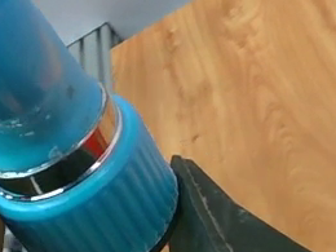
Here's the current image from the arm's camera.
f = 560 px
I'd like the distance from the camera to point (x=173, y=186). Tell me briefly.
Estimated at 12.1 centimeters.
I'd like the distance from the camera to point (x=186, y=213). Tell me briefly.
Estimated at 11.0 centimeters.
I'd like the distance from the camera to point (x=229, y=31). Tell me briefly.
Estimated at 62.9 centimeters.
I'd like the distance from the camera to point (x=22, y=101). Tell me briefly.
Estimated at 9.5 centimeters.
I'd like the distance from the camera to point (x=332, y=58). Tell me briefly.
Estimated at 52.7 centimeters.
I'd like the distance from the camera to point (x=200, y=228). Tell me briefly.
Estimated at 9.6 centimeters.
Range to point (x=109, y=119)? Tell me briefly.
11.2 centimeters, roughly.
